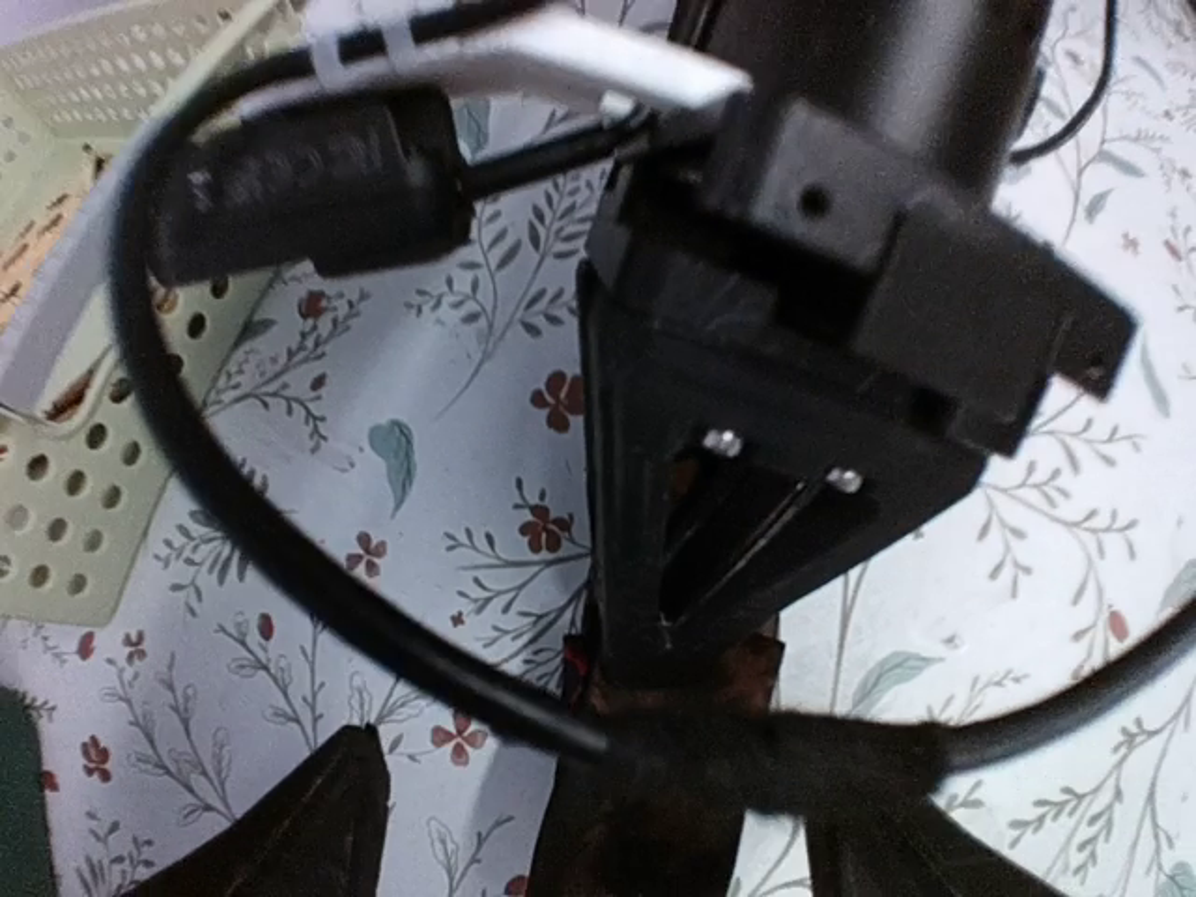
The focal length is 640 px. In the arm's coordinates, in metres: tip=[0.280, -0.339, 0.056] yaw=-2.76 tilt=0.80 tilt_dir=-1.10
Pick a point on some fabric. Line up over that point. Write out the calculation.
Fabric: at (404, 410)
Spot straight below the gripper: (616, 729)
Error right in the picture ≈ -0.060 m
Error up in the picture ≈ 0.087 m
Picture right, in the arm's axes = (cos(yaw), sin(yaw)) = (cos(-2.76), sin(-2.76)) = (-0.928, -0.372)
Picture up, in the arm's axes = (-sin(yaw), cos(yaw)) = (0.372, -0.928)
Move = error right · picture right + error up · picture up = -0.060 · (-0.928, -0.372) + 0.087 · (0.372, -0.928) = (0.088, -0.058) m
Goal = tip + move = (0.280, -0.339) + (0.088, -0.058) = (0.368, -0.397) m
Distance to move = √(0.088² + (-0.058)²) = 0.105 m
Lined up before moving (within 0.02 m)? 0.105 ≥ 0.02, so no
